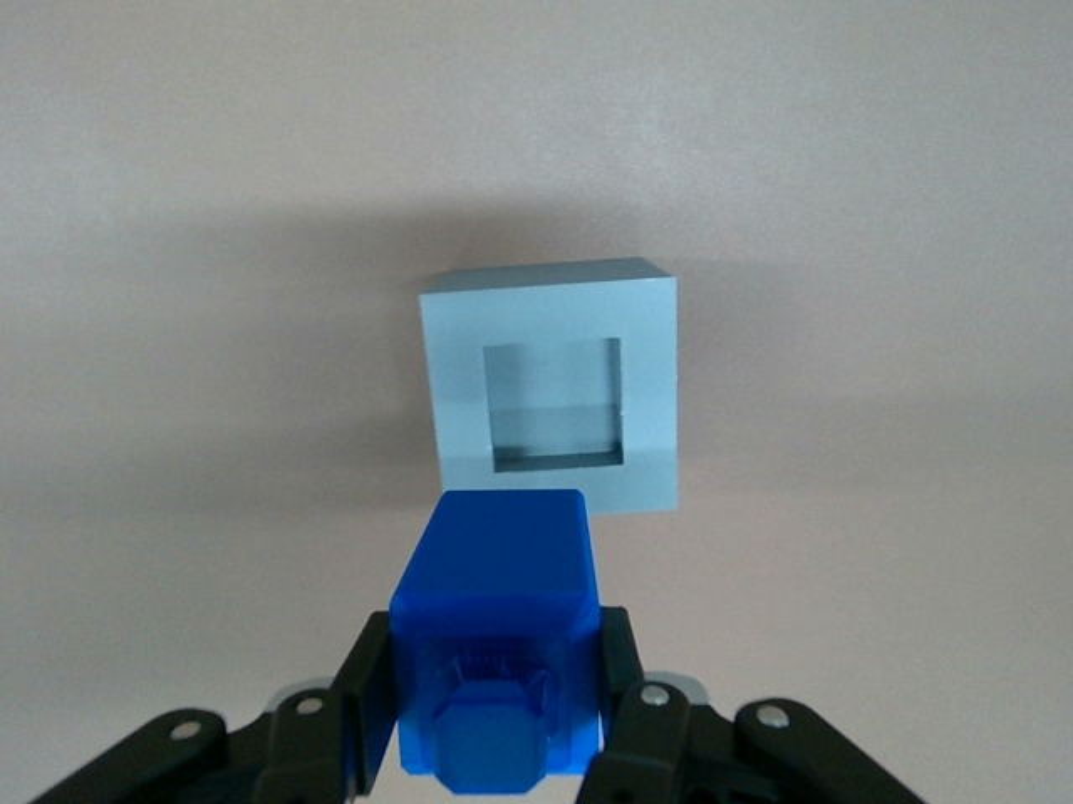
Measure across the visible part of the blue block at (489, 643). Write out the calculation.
Physical size ≈ 4.4 cm
Edges: (391, 643), (599, 643)
Size in pixels = 599 - 391 = 208 px
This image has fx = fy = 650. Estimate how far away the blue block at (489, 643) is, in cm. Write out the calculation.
Distance from the camera = focal length × physical size / size in pixels = 650 × 4.4 / 208 = 13.8 cm
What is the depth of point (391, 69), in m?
0.28
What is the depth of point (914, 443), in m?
0.32
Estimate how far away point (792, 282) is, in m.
0.30
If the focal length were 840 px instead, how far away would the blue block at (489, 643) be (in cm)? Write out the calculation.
Distance from the camera = focal length × physical size / size in pixels = 840 × 4.4 / 208 = 17.8 cm
